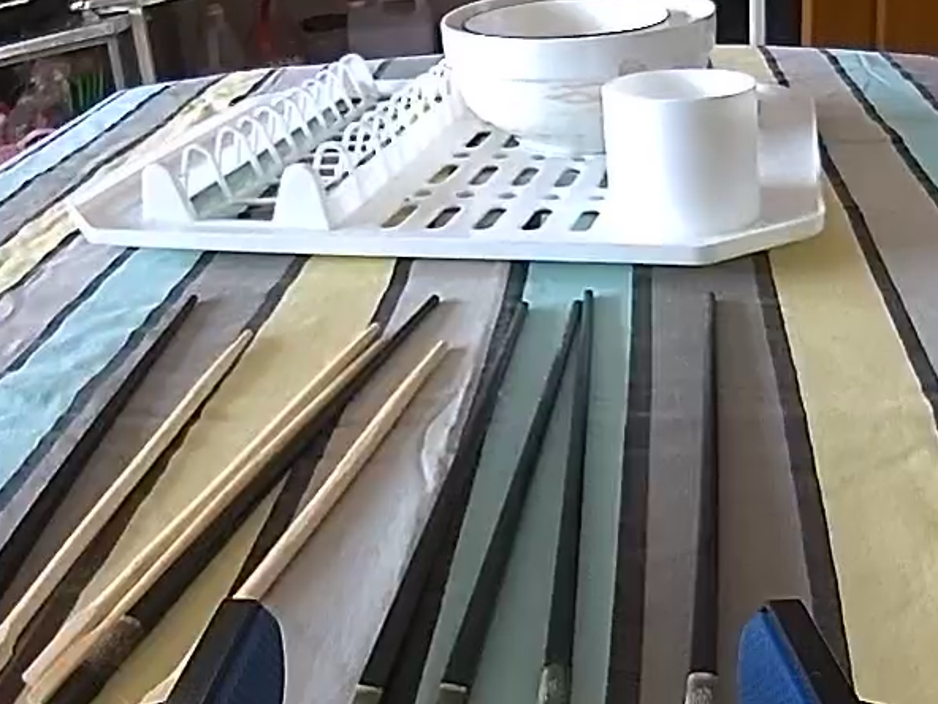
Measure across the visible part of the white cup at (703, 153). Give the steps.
Actual size ≈ 6.5 cm
Endpoints: (605, 158), (757, 151)
Apparent size = √((757 − 605)² + (158 − 151)²) = 152 px
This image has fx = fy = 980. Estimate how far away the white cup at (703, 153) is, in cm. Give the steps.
Distance from the camera = focal length × actual size ÷ apparent size = 980 × 6.5 ÷ 152 = 41.9 cm
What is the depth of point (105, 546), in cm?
27.3
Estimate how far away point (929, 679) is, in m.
0.210
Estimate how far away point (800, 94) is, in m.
0.577
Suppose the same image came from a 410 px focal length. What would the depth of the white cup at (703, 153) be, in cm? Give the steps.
Distance from the camera = focal length × actual size ÷ apparent size = 410 × 6.5 ÷ 152 = 17.5 cm
